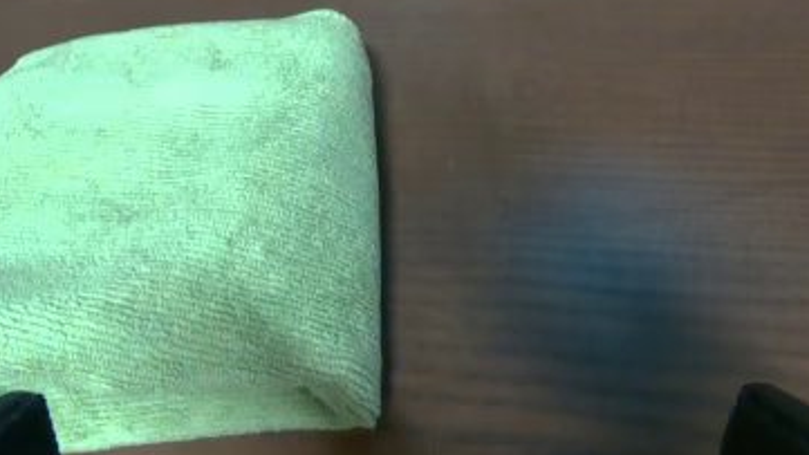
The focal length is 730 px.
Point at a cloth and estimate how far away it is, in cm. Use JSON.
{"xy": [117, 231], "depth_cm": 19.7}
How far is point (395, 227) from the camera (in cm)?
23.2
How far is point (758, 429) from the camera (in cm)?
7.9
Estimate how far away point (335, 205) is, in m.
0.203
